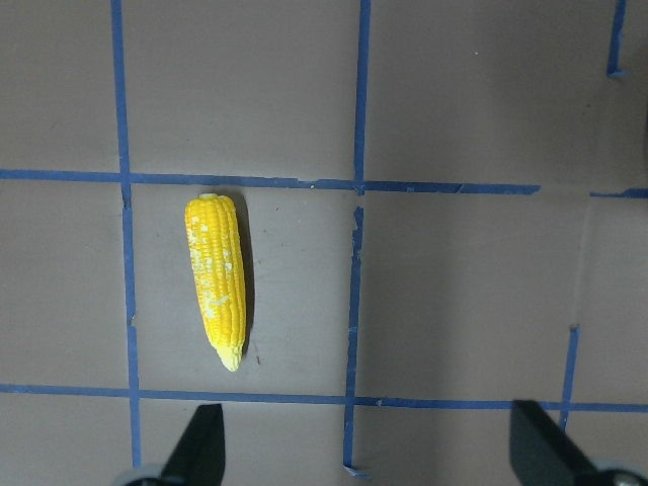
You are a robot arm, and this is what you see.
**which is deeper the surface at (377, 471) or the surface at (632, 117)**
surface at (377, 471)

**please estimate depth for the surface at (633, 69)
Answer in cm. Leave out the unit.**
45.6

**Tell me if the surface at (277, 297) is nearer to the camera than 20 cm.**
No

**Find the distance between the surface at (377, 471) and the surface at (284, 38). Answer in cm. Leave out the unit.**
47.6

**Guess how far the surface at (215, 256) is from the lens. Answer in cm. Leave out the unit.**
44.2

